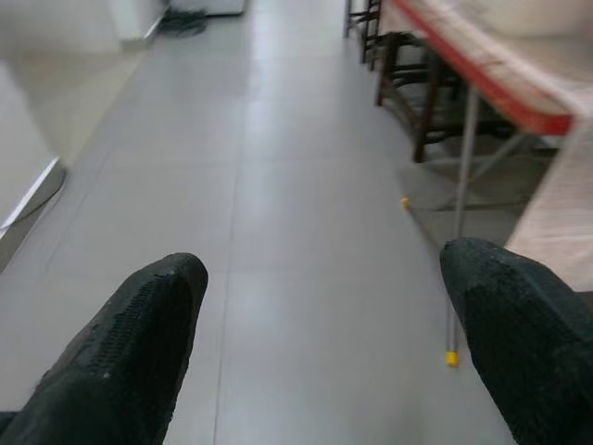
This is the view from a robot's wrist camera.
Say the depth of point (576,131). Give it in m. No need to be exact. 0.32 meters.
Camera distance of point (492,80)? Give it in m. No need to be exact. 0.38 meters.
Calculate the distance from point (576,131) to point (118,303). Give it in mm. 375 millimeters.
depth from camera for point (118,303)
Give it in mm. 72 millimeters.
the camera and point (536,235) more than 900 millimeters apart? No.
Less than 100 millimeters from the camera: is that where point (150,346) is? Yes.
